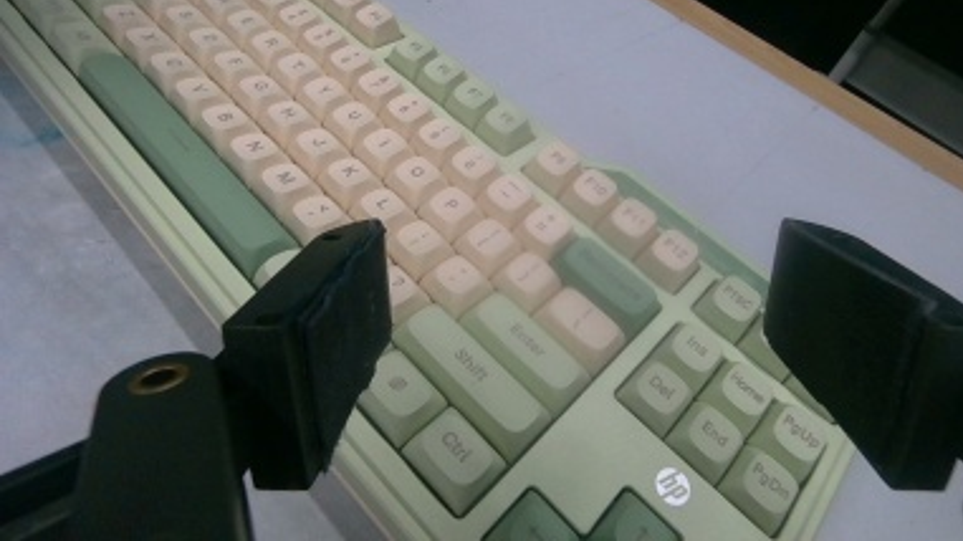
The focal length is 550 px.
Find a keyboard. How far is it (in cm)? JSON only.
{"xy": [585, 408], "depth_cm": 16.3}
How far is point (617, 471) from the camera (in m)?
0.153
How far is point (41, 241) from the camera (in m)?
0.181
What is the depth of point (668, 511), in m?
0.149
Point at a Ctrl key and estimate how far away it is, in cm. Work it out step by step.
Position in the image: (451, 458)
Edges: (424, 428), (481, 489)
Size in the image = √((481 − 424)² + (489 − 428)²) = 83 px
True size ≈ 2.1 cm
Distance from the camera = focal length × true size ÷ size in the image = 550 × 2.1 ÷ 83 = 13.9 cm
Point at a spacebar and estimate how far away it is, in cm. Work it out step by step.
Position in the image: (233, 216)
Edges: (163, 177), (203, 143)
Size in the image = √((203 − 163)² + (177 − 143)²) = 52 px
True size ≈ 1.7 cm
Distance from the camera = focal length × true size ÷ size in the image = 550 × 1.7 ÷ 52 = 18.0 cm
